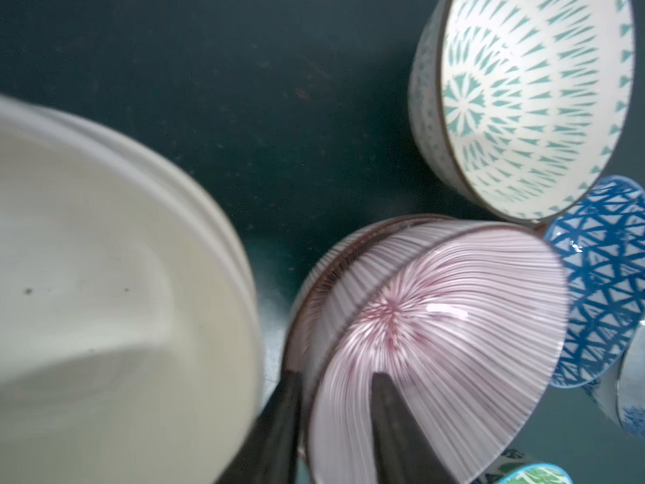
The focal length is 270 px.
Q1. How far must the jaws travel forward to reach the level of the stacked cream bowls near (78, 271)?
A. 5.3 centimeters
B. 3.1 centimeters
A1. B. 3.1 centimeters

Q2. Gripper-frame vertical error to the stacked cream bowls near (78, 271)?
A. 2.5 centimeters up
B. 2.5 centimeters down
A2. A. 2.5 centimeters up

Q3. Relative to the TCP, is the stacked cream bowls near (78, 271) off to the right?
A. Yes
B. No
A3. B. No

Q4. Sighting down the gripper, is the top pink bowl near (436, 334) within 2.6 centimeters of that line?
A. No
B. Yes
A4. A. No

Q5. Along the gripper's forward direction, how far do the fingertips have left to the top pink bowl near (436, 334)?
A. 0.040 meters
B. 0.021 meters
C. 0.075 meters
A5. A. 0.040 meters

